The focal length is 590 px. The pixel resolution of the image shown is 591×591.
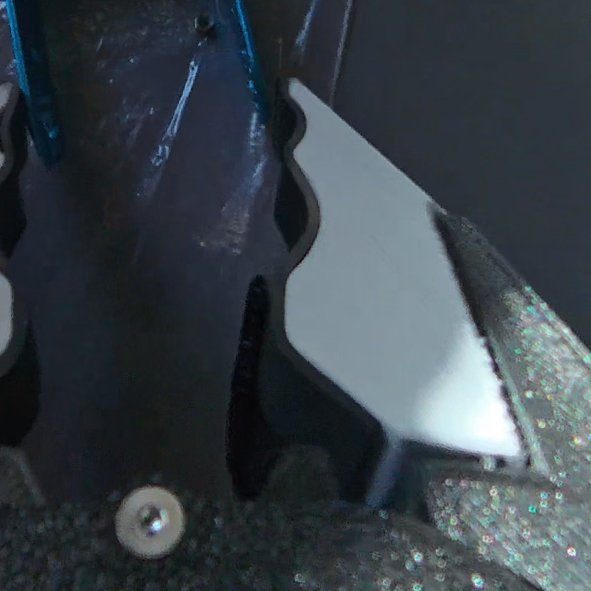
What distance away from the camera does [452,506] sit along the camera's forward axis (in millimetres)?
68

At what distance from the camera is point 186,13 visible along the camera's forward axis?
14.6 centimetres

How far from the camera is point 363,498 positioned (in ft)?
0.26

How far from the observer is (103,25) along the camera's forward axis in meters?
0.14

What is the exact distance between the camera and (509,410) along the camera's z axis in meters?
0.08

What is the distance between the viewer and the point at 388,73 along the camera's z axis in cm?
15.4

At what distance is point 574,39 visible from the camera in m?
0.16

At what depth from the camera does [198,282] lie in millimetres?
152

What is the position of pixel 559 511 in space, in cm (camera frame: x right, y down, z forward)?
(2.3, 1.8, 7.0)

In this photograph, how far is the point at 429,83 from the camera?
0.15m
